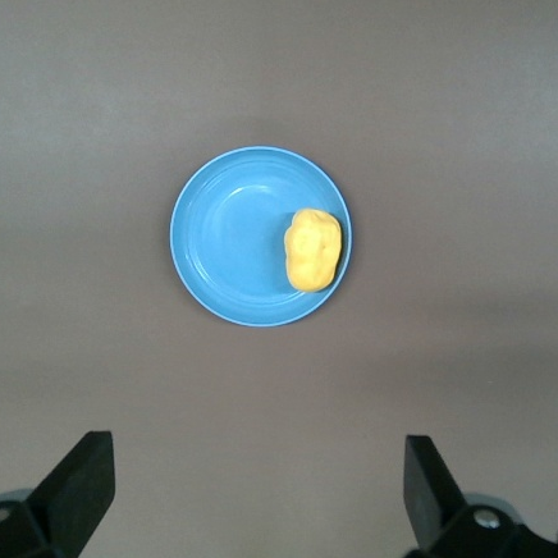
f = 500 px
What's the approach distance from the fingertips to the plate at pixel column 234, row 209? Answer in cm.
I'd say 40.7 cm.
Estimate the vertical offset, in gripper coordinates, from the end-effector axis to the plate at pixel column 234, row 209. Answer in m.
It's 0.077 m up in the gripper's frame.
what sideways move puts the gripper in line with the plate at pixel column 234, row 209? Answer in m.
I'd say 0.055 m to the left.
